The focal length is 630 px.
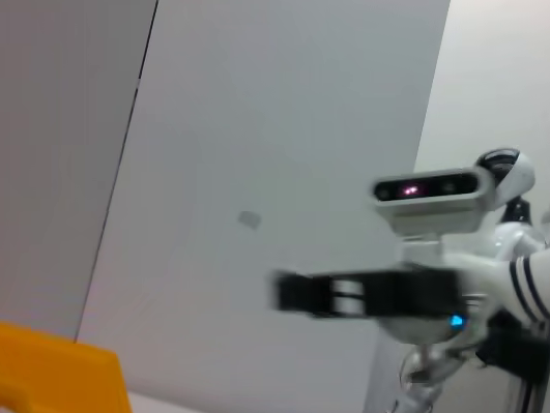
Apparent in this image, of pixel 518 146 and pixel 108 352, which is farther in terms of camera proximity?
pixel 518 146

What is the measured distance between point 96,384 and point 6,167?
0.425 metres

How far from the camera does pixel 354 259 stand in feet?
2.778

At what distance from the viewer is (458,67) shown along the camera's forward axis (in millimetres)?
2454

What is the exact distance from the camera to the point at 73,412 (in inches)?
21.57

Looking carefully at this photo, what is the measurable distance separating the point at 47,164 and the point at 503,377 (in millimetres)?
2038

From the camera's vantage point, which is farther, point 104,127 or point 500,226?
point 500,226

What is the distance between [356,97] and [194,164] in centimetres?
24.1

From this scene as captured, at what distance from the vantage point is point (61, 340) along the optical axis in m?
0.560

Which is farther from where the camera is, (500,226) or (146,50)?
(500,226)

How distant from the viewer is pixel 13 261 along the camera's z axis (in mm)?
866

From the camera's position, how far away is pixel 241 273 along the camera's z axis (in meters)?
0.859

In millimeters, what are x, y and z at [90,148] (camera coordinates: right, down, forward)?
(-246, -78, 850)

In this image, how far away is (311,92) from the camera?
864 millimetres

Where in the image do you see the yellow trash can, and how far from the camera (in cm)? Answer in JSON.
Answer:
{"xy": [53, 392], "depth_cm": 55.2}

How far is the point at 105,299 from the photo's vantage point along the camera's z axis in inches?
34.45

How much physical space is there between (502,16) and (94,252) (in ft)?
6.863

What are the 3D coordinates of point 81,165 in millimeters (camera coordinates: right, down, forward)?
(-260, -56, 856)
